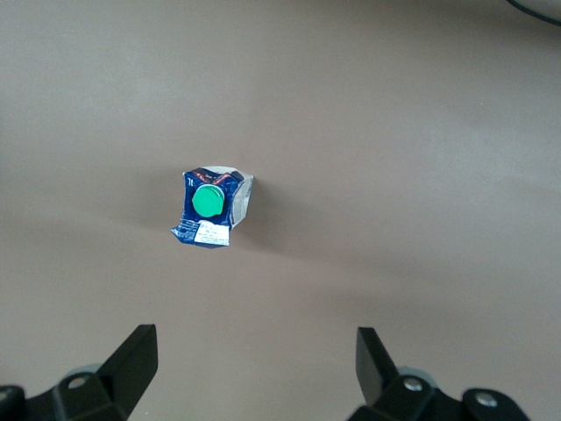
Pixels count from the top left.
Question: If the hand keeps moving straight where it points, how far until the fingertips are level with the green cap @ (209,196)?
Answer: Looks like 20.7 cm.

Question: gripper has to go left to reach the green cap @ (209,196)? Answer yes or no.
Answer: yes

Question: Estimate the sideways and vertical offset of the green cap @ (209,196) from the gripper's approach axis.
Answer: Go 6.6 cm to the left and 5.2 cm up.

